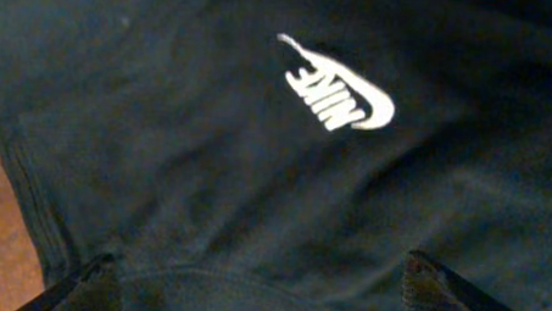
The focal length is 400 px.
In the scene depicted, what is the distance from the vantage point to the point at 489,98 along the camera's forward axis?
151 millimetres

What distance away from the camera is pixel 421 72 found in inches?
5.90

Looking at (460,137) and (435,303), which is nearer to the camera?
(435,303)

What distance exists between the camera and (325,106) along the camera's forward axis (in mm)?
150

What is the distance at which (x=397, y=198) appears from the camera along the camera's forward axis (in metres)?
0.152

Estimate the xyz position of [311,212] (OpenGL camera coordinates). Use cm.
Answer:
(1.3, -2.2, -15.3)

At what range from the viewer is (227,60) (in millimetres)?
150

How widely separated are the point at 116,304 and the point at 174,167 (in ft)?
0.217

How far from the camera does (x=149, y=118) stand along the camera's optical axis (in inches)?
6.01

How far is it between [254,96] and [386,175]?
59 millimetres

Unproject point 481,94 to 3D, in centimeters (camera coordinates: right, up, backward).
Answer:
(7.8, 2.3, -15.1)

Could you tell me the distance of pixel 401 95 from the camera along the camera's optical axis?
0.493 ft

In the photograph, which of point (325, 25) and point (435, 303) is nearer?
point (435, 303)

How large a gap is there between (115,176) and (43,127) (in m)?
0.035

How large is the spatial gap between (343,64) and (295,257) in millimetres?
76

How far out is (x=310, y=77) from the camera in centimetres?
14.9

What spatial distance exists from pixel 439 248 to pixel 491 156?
0.040m

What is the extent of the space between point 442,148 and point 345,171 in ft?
0.124

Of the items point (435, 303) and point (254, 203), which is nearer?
point (435, 303)

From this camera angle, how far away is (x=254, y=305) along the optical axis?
0.160m

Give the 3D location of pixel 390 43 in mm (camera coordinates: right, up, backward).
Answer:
(44, 43, -149)
